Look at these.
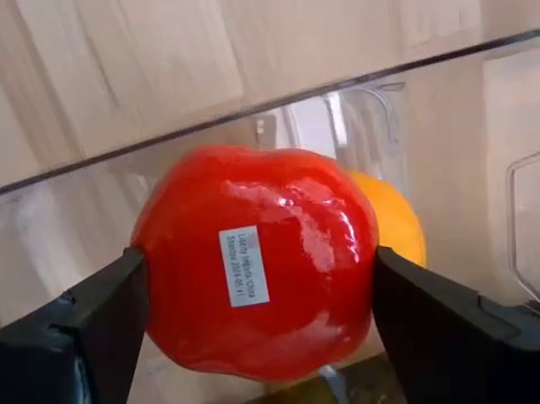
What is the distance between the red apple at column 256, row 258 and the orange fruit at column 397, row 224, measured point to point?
Roughly 113 mm in a straight line.

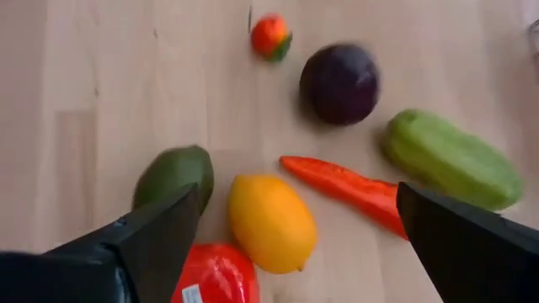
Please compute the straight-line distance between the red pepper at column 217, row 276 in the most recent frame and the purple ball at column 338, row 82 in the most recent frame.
It's about 152 mm.

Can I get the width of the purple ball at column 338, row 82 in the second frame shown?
Roughly 59 mm.

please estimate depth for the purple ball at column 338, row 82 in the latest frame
Roughly 196 mm.

